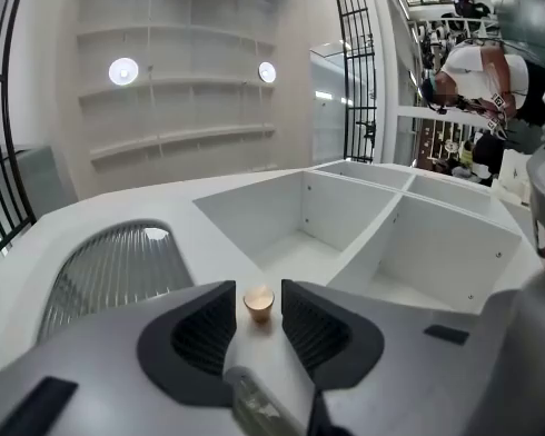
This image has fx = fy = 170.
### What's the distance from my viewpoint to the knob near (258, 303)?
0.12 m or so.

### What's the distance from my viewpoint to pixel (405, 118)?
2.83 m or so.

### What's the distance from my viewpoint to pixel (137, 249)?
0.18 m or so.

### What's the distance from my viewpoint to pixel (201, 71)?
2.98 m or so.

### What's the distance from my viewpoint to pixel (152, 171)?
3.30 m or so.

